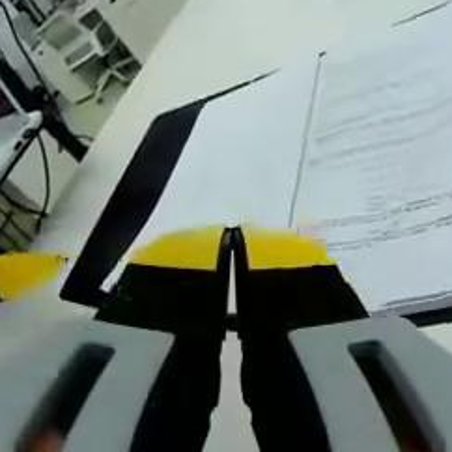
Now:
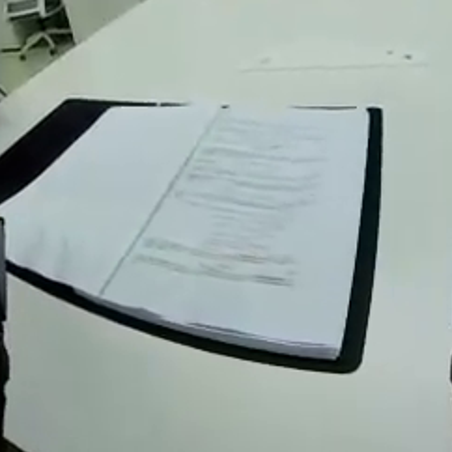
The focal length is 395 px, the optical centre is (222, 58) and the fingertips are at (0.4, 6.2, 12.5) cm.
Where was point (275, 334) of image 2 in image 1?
out of view
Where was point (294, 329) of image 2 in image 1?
out of view
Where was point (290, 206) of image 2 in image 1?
[438, 127]
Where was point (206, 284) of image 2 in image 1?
[385, 252]
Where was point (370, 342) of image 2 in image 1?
out of view
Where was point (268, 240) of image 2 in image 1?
[430, 175]
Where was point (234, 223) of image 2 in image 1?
[386, 171]
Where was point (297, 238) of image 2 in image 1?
out of view
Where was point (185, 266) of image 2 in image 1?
[354, 240]
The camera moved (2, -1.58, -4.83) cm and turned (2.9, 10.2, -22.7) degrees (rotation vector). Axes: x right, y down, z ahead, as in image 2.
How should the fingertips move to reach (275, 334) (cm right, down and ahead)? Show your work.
Match in image 1: out of view, so can't triangulate
Depth ≈ 21.0 cm
Right of the camera ≈ 3.4 cm
Down from the camera ≈ 18.0 cm
Offset = (right, down, depth) - fingertips = (3.4, 18.0, 21.0) - (0.4, 6.2, 12.5) = (3.0, 11.8, 8.5) cm
Would closing now pinch that exact spot? no
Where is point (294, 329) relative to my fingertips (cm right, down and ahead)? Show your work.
Match in image 1: out of view, so can't triangulate
Depth ≈ 21.1 cm
Right of the camera ≈ 4.7 cm
Down from the camera ≈ 17.7 cm
Offset = (right, down, depth) - fingertips = (4.7, 17.7, 21.1) - (0.4, 6.2, 12.5) = (4.3, 11.5, 8.6) cm
Would closing now pinch that exact spot? no
